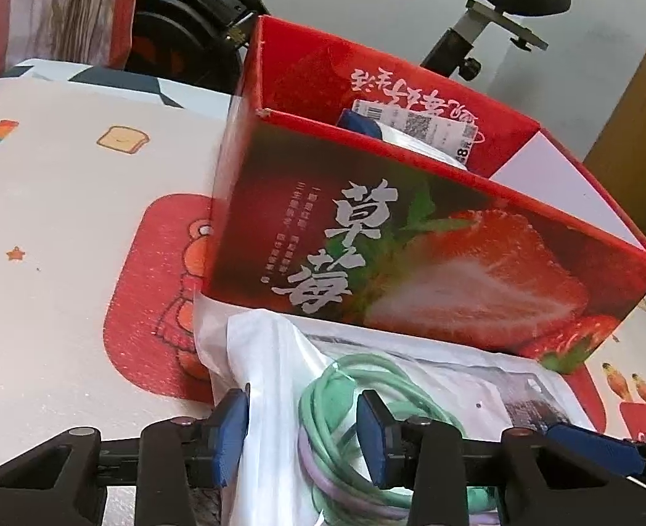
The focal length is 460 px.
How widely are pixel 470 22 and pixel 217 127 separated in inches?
27.80

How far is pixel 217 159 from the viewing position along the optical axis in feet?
1.314

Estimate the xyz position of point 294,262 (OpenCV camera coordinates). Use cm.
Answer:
(-1.5, 0.0, 23.5)

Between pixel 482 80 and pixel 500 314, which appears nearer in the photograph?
pixel 500 314

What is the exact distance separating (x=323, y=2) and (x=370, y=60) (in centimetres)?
85.2

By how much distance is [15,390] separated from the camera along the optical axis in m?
0.180

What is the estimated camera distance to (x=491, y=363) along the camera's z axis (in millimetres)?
274

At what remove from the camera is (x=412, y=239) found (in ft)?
0.762

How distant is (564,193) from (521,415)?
0.240 m

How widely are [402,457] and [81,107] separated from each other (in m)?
0.442

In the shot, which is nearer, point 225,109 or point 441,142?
point 441,142

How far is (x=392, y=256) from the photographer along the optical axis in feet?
0.783

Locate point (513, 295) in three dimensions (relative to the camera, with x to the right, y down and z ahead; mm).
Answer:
(118, 19, 268)

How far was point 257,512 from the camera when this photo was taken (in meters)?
0.121

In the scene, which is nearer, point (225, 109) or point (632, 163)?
point (225, 109)

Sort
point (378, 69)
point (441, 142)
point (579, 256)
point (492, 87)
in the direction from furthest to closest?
point (492, 87)
point (441, 142)
point (378, 69)
point (579, 256)

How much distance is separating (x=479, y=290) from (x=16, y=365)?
0.258 m

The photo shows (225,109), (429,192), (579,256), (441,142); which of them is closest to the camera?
(429,192)

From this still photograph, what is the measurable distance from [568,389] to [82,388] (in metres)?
0.334

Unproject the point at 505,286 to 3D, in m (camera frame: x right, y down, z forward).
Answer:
(0.109, 0.013, 0.262)

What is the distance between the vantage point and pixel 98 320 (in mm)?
231

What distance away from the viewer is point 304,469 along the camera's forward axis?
140 mm

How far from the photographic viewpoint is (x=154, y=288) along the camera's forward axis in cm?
26.4
